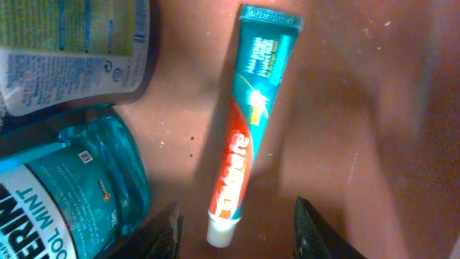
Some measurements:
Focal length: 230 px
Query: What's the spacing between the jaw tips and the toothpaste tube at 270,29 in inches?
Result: 3.6 inches.
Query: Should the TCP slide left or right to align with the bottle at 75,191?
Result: Left.
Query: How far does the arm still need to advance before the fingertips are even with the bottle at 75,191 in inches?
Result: 0.6 inches.
